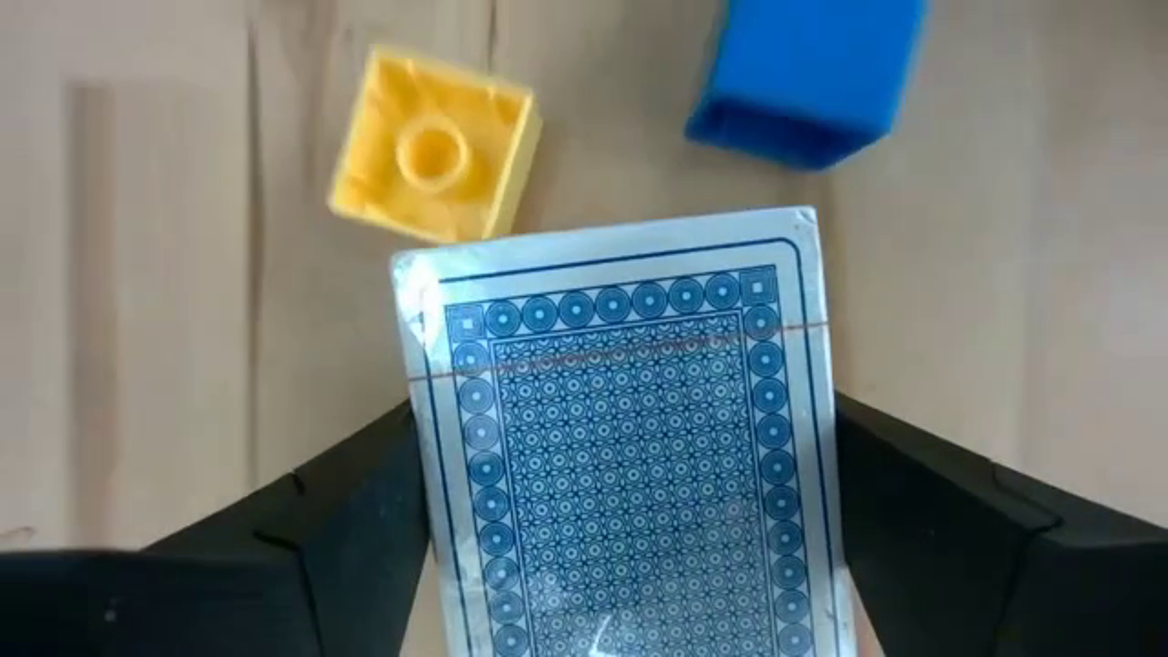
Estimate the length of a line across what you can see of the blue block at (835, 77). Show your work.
True size: about 3.2 cm
Endpoints: (718, 45), (903, 96)
Size in the image = sqrt((903 - 718)^2 + (96 - 45)^2) = 192 px
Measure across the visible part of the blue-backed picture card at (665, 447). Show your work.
True size: about 6.3 cm
Endpoints: (426, 473), (834, 430)
Size in the image = sqrt((834 - 426)^2 + (473 - 430)^2) = 410 px
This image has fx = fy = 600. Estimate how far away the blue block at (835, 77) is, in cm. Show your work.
Depth = focal length * true size / size in the image = 600 * 3.2 / 192 = 10.0 cm
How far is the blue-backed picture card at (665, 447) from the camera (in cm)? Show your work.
Depth = focal length * true size / size in the image = 600 * 6.3 / 410 = 9.2 cm
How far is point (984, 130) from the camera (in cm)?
12.8
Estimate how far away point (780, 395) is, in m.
0.09
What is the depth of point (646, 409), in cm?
8.9
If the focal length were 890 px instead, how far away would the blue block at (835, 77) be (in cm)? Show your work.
Depth = focal length * true size / size in the image = 890 * 3.2 / 192 = 14.8 cm
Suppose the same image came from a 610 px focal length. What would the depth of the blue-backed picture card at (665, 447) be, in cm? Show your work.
Depth = focal length * true size / size in the image = 610 * 6.3 / 410 = 9.4 cm
